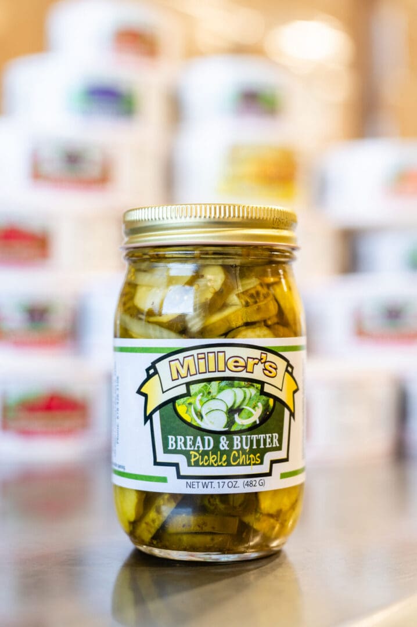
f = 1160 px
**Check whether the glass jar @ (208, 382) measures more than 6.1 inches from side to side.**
No.

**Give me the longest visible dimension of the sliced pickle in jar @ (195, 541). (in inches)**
Approx. 1.4 inches.

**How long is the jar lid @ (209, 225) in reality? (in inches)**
Approx. 3.0 inches.

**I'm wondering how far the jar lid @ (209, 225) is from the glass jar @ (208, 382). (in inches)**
Approx. 2.7 inches.

